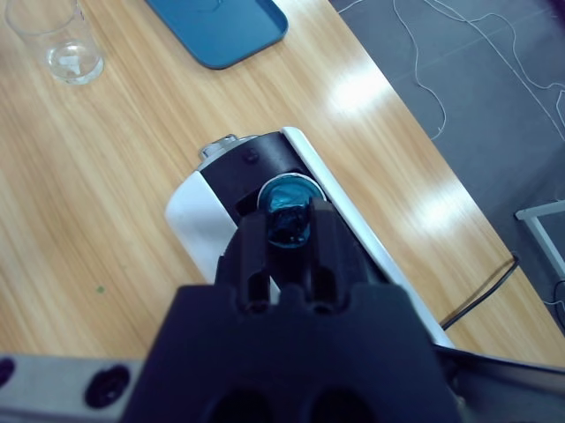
Q: I'd like the distance from the camera to point x=519, y=202.
A) 1539 millimeters B) 2275 millimeters
A: A)
Q: Does the coffee machine at x=199, y=225 appear closer to the camera than point x=234, y=110 in this picture?
A) Yes B) No
A: A)
Q: From where the camera stands, is point x=443, y=108 or point x=21, y=159 closer?
A) point x=443, y=108 B) point x=21, y=159
A: B)
Q: Of point x=546, y=363 and point x=107, y=70, is the latter farther from the camera?
A) No B) Yes
A: A)
Q: Estimate the camera's range to point x=435, y=82.
A) 1600 millimeters B) 15451 millimeters C) 3407 millimeters D) 7255 millimeters
A: A)
Q: Say how far point x=21, y=159 is from the coffee machine at x=199, y=225.
A) 228 millimeters B) 638 millimeters C) 322 millimeters D) 453 millimeters
A: C)
Q: Work out how far point x=519, y=202 is from point x=234, y=110.
A) 491 millimeters B) 3612 millimeters C) 954 millimeters D) 1856 millimeters
A: D)
